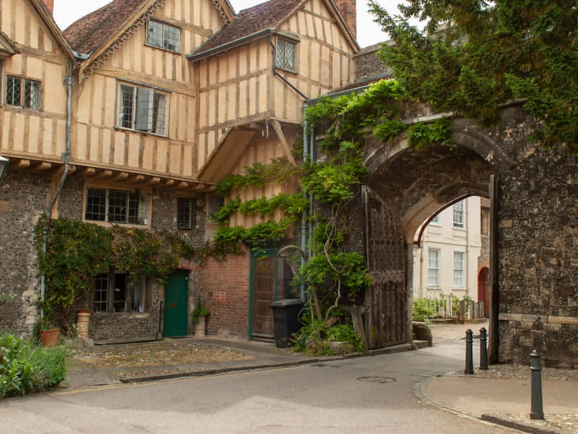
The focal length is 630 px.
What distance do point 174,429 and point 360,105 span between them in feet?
31.2

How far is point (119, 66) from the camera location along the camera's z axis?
1610cm

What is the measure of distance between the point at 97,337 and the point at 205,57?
25.9 feet

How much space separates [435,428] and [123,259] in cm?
1119

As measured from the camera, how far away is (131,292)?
17.1 metres

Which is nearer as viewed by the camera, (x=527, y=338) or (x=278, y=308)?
(x=527, y=338)

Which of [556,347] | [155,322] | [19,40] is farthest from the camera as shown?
[155,322]

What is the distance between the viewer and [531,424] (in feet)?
22.4

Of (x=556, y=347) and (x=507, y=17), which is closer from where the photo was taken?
(x=507, y=17)

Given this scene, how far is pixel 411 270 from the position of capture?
1602 cm

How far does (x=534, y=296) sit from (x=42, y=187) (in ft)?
36.9

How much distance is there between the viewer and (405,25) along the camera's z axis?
9820mm

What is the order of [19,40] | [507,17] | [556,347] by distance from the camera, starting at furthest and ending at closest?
1. [19,40]
2. [556,347]
3. [507,17]

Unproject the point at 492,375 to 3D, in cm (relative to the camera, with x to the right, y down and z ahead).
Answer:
(342, 265, 1052)

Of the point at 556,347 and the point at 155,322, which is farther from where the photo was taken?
the point at 155,322

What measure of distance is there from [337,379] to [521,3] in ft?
21.2

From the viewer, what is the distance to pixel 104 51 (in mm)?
15630

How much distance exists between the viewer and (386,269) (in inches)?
589

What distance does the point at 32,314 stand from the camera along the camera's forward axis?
14824mm

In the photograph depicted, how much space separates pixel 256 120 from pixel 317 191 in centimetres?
241

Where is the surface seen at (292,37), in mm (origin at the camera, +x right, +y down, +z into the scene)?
(82, -4634, 16203)

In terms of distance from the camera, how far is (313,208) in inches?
614

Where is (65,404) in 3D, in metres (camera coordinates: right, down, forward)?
(-2.94, 2.46, 8.27)
